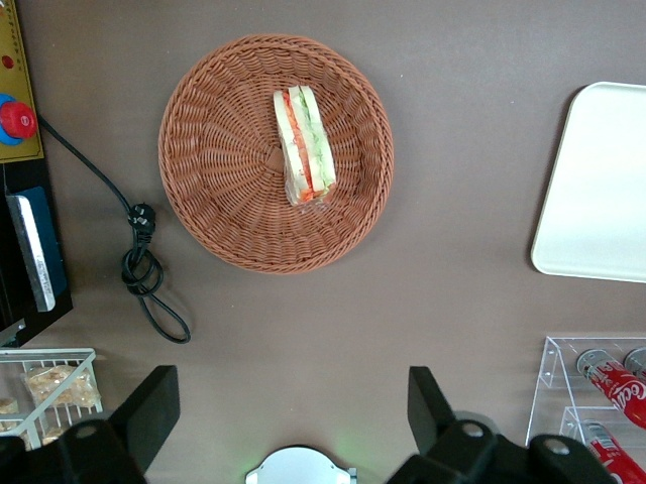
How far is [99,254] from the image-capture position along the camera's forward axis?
58.3 cm

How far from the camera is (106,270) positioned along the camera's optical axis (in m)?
0.591

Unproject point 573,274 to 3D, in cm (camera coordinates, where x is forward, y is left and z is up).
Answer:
(57.8, -36.8, -4.1)

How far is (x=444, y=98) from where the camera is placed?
0.511 metres

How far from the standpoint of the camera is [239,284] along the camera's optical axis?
59.6 cm

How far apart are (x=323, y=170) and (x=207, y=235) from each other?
0.194 meters

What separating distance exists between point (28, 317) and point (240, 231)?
0.955 feet

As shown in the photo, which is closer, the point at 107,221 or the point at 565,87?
the point at 565,87

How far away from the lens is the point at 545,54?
49.3cm

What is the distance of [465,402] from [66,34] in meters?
0.794

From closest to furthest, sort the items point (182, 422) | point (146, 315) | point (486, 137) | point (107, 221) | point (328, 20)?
point (328, 20), point (486, 137), point (107, 221), point (146, 315), point (182, 422)

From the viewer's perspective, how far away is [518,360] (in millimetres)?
634

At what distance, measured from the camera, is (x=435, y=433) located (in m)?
0.113

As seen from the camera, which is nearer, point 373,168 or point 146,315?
point 373,168

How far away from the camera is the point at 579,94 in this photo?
49.8cm

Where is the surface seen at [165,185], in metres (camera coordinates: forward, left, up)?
(0.495, 0.204, 0.079)

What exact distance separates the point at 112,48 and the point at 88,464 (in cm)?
55.1

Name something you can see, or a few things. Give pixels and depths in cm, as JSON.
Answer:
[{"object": "wedge", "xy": [303, 144], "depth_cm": 43.7}]
